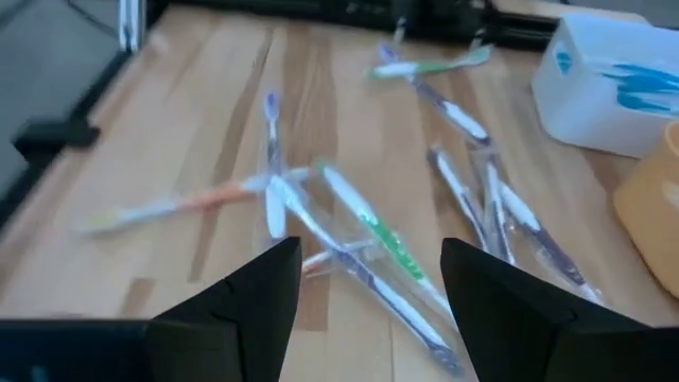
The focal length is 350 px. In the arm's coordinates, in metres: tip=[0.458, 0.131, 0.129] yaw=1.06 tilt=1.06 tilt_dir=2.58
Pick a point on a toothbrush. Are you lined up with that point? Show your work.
Toothbrush: pixel (395, 302)
Going straight down, the gripper lands at: (336, 362)
Error right in the image ~ 0.038 m
Error up in the image ~ 0.035 m
Image right, in the arm's axes = (cos(yaw), sin(yaw)) = (cos(1.06), sin(1.06)) = (0.489, 0.872)
Image up, in the arm's axes = (-sin(yaw), cos(yaw)) = (-0.872, 0.489)
Move = error right * image right + error up * image up = 0.038 * (0.489, 0.872) + 0.035 * (-0.872, 0.489) = (-0.012, 0.050) m
Target = tip + move = (0.458, 0.131) + (-0.012, 0.050) = (0.446, 0.181) m
Distance to move = sqrt((-0.012)**2 + 0.050**2) = 0.051 m
Lined up (within 0.02 m)? 0.051 >= 0.02, so no
